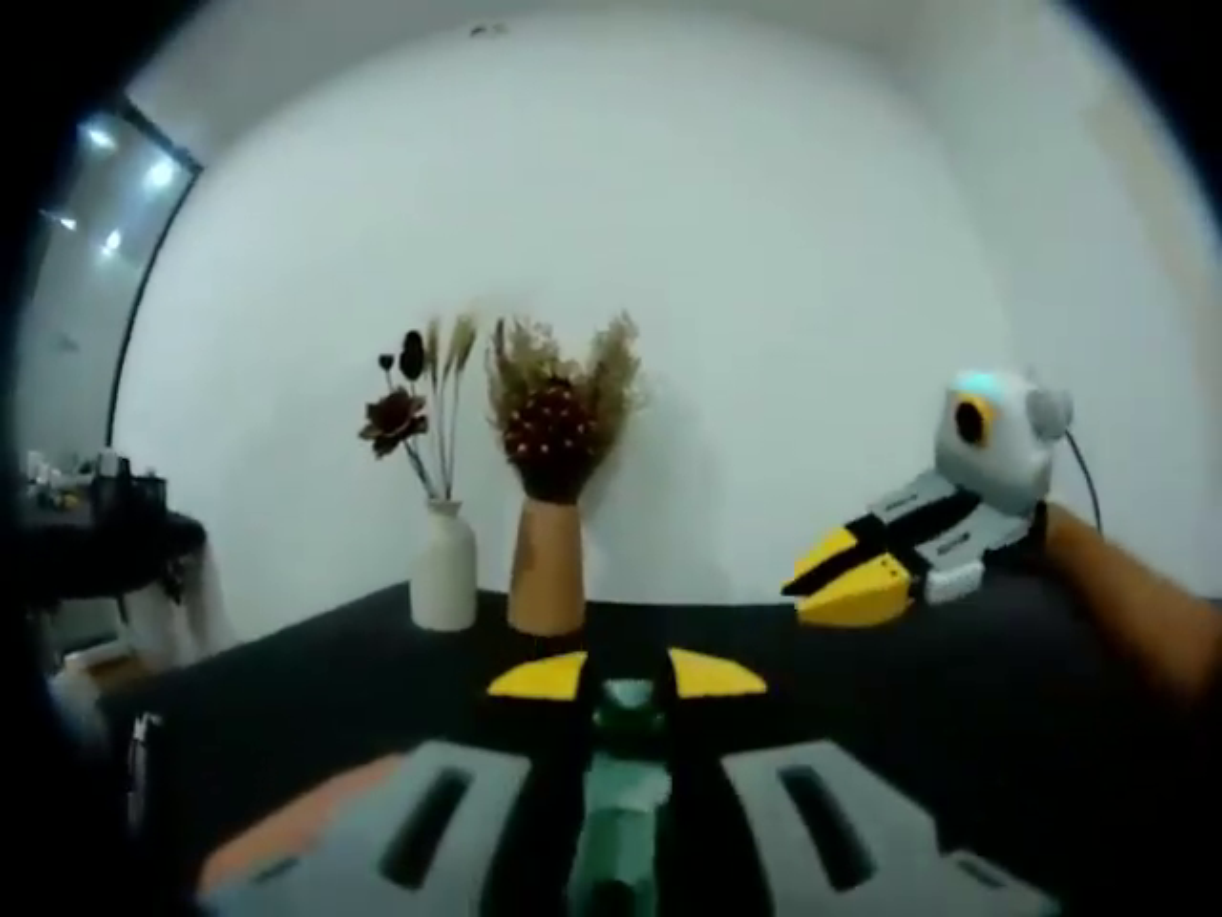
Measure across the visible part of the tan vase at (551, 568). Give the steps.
True size ≈ 7.3 cm
Edges: (512, 564), (582, 572)
Apparent size = √((582 − 512)² + (572 − 564)²) = 70 px
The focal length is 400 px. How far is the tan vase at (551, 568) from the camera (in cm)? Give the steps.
Depth = focal length × true size ÷ apparent size = 400 × 7.3 ÷ 70 = 41.7 cm
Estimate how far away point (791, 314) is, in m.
0.550
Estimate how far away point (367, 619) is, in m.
0.335
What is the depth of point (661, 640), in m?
0.389
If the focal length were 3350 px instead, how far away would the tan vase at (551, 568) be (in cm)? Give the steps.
Depth = focal length × true size ÷ apparent size = 3350 × 7.3 ÷ 70 = 349.4 cm
